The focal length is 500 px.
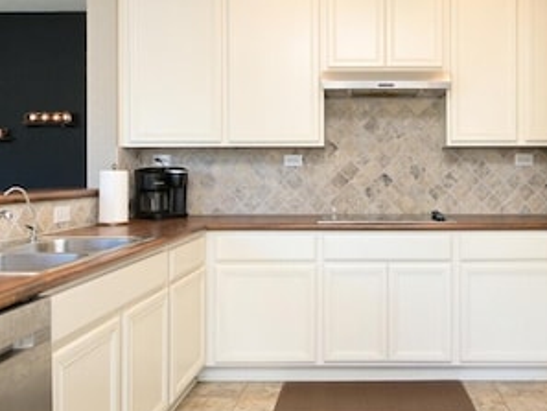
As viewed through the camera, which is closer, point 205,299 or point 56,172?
point 205,299

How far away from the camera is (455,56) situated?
2813 mm

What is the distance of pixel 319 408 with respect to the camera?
2.57 metres

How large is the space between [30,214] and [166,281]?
71 cm

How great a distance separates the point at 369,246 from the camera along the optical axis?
274 cm

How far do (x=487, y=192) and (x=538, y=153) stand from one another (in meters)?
0.42

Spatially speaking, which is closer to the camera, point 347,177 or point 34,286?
point 34,286

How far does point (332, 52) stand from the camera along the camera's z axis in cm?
291

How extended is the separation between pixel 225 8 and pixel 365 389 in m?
2.32

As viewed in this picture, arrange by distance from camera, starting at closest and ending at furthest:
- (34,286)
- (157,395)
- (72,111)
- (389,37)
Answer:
(34,286) → (157,395) → (389,37) → (72,111)

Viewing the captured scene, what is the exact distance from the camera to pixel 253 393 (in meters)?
2.82

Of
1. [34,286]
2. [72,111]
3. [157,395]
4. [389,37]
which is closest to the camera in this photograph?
[34,286]

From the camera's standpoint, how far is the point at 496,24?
2.75m

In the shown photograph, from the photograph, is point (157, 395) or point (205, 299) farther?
point (205, 299)

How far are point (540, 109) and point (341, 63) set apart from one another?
1.23m

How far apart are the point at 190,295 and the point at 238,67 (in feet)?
4.40

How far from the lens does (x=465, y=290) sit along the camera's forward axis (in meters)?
2.67

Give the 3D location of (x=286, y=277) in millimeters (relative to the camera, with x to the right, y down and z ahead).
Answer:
(97, 384, 2839)

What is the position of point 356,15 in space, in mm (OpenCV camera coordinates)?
(499, -1126, 2856)

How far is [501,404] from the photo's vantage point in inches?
96.5

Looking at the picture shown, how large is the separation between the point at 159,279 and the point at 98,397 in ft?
1.89

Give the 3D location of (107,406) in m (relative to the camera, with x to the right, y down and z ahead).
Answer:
(-0.54, 0.68, 1.94)

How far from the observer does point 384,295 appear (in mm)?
2746
